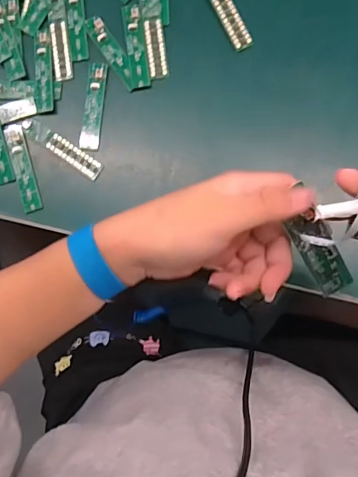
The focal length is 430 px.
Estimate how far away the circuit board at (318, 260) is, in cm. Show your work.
Opposite edges: (299, 215), (337, 291)
Physical size ≈ 5.4 cm
Size in the image = √((337 − 299)² + (291 − 215)²) = 85 px
Distance from the camera = focal length × physical size ÷ size in the image = 430 × 5.4 ÷ 85 = 27.3 cm
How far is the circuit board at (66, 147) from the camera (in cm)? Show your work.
Opposite edges: (22, 121), (99, 173)
Physical size ≈ 8.7 cm
Size in the image = √((99 − 22)² + (173 − 121)²) = 93 px
Distance from the camera = focal length × physical size ÷ size in the image = 430 × 8.7 ÷ 93 = 40.2 cm
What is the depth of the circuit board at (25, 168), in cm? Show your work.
Opposite edges: (11, 124), (34, 212)
Physical size ≈ 8.6 cm
Size in the image = √((34 − 11)² + (212 − 124)²) = 91 px
Distance from the camera = focal length × physical size ÷ size in the image = 430 × 8.6 ÷ 91 = 40.6 cm
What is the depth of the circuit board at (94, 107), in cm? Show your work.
Opposite edges: (100, 62), (87, 150)
Physical size ≈ 8.4 cm
Size in the image = √((100 − 87)² + (150 − 62)²) = 89 px
Distance from the camera = focal length × physical size ÷ size in the image = 430 × 8.4 ÷ 89 = 40.6 cm
